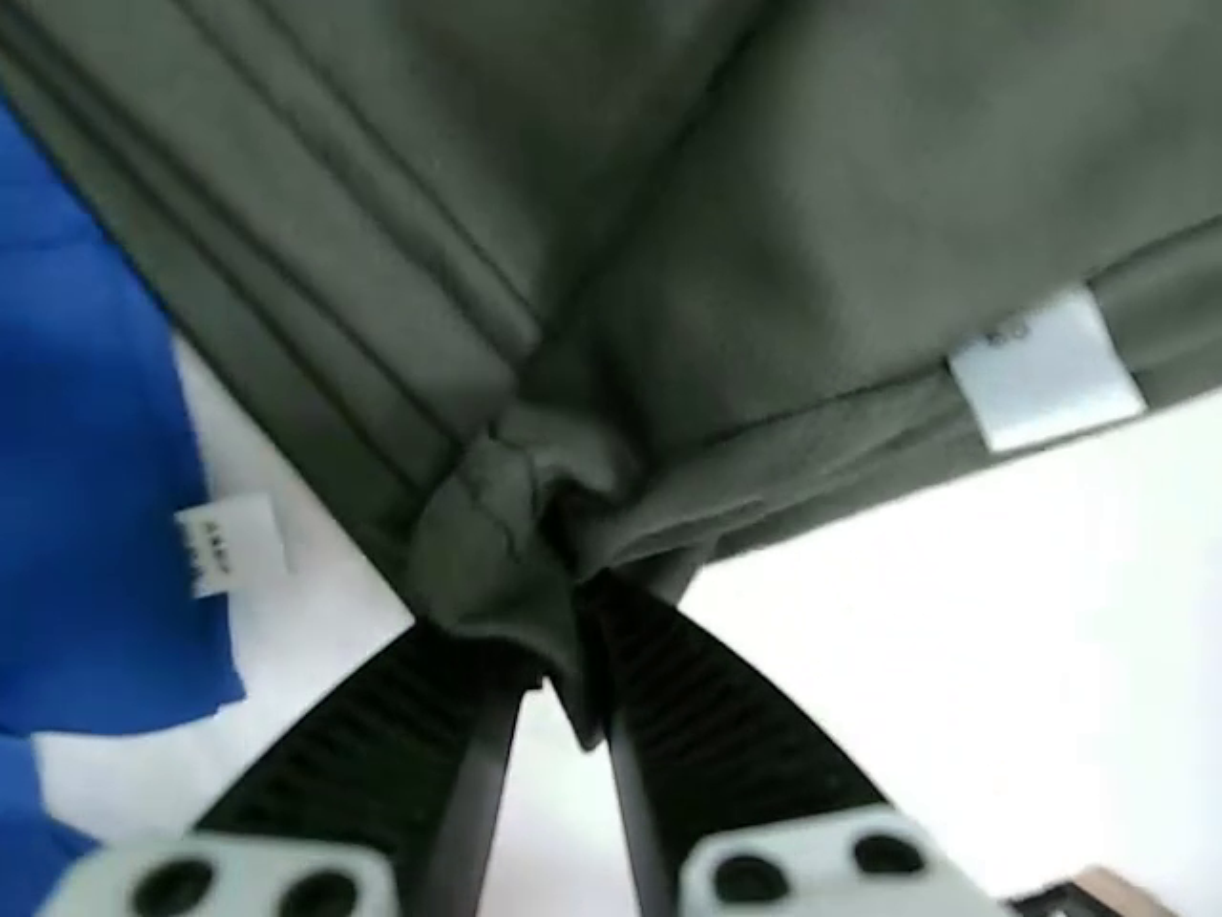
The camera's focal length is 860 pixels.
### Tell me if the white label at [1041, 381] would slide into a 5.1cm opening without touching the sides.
Yes

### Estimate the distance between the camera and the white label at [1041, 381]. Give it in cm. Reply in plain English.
I'd estimate 11.6cm.

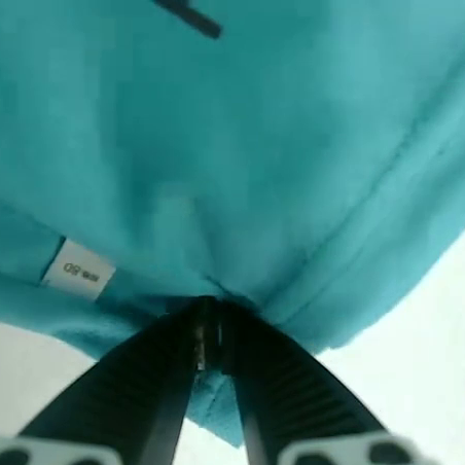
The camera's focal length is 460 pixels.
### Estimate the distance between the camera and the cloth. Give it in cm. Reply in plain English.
I'd estimate 11.6cm.

